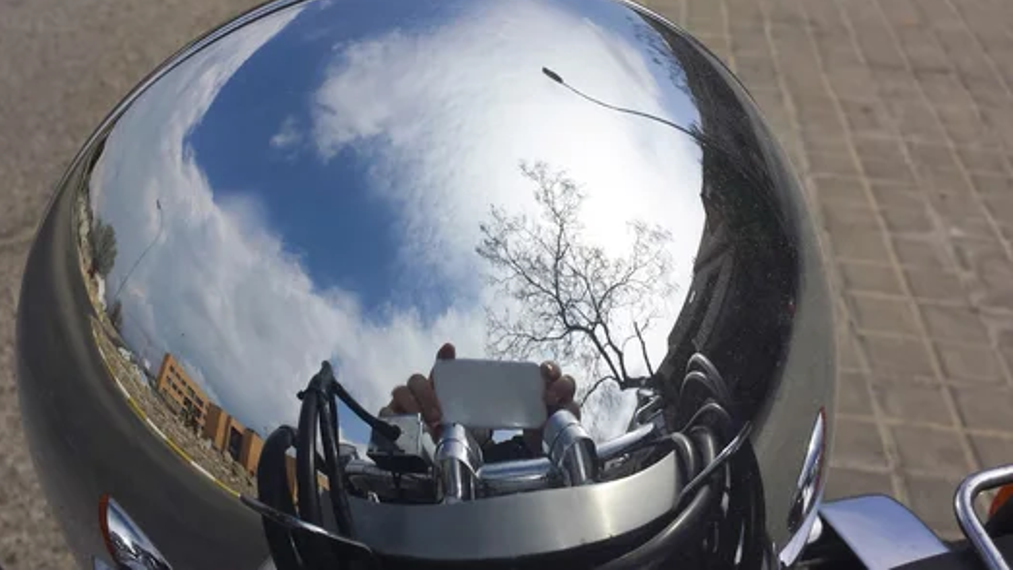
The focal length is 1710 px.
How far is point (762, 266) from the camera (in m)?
1.028
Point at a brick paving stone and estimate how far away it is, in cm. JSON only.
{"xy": [930, 450], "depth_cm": 212.0}
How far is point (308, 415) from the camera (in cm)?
92.4
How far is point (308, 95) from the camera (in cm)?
101.4
